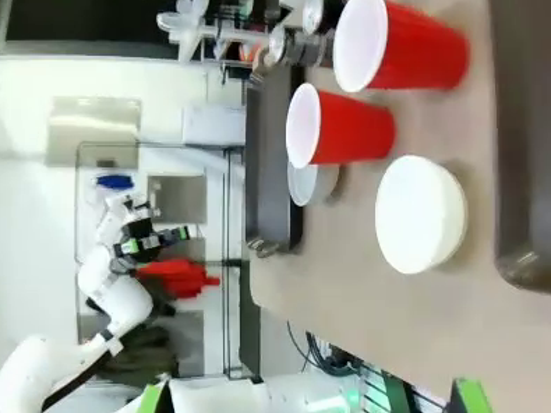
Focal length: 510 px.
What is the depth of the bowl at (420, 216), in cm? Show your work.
Real size ≈ 10.5 cm
Opposite edges: (421, 156), (421, 272)
Apparent size = 272 − 156 = 116 px
Distance from the camera = focal length × real size / apparent size = 510 × 10.5 / 116 = 46.2 cm
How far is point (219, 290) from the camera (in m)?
4.309
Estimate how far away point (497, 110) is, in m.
0.377
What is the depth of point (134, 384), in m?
4.085
